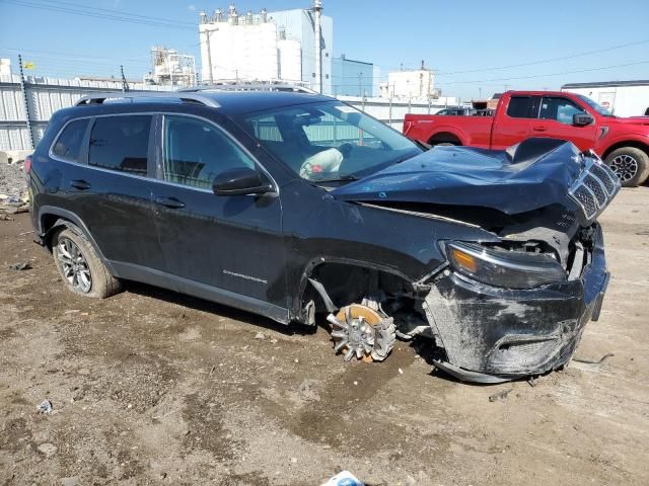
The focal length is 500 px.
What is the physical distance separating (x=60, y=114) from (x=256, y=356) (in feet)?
10.3

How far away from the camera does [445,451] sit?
2635mm

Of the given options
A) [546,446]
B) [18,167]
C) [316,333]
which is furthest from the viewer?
[18,167]

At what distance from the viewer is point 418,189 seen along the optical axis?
9.39 feet

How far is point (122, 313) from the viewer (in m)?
4.66

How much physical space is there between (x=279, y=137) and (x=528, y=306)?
204 centimetres

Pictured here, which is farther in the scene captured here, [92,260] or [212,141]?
[92,260]

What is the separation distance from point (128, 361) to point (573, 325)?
3.04 m

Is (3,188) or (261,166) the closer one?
(261,166)

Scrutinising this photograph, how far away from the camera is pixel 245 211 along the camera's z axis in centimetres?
342

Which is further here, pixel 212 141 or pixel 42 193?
pixel 42 193

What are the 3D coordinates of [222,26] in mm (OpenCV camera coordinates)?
(-11775, -25014, 57906)

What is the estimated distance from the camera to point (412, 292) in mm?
3203

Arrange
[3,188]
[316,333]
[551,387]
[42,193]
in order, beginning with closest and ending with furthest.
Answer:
[551,387], [316,333], [42,193], [3,188]

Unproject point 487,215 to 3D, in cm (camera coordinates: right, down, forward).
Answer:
(90, -15, 278)

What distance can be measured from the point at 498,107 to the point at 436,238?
30.0 ft

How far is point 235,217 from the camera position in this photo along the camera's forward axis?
346 cm

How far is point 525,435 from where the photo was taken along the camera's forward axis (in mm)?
2711

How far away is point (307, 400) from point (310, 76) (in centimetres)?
6028

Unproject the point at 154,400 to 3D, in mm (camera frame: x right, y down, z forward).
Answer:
(-1094, 1016, 3229)

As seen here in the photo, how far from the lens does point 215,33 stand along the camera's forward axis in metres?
58.2

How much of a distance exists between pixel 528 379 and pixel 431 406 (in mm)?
672

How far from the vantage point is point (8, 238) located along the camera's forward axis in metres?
7.32
